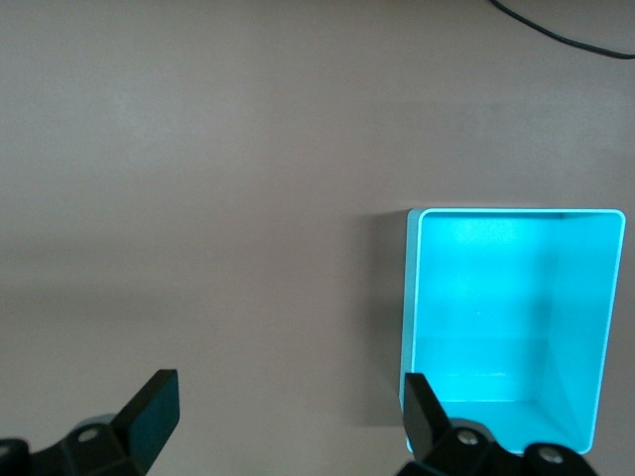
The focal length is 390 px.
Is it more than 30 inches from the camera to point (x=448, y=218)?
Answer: No.
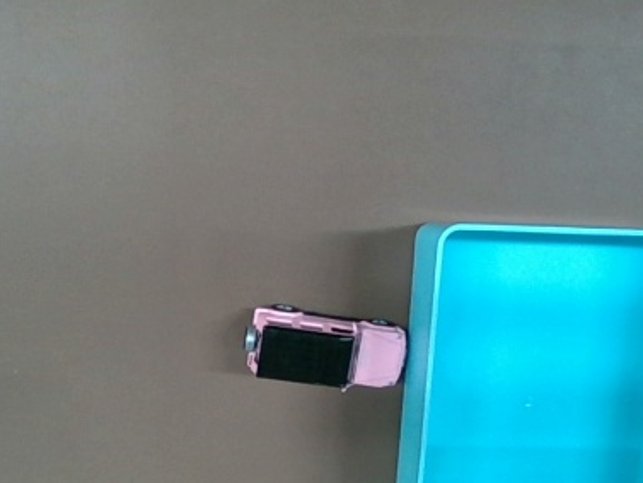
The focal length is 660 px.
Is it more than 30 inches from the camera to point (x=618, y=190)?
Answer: No.
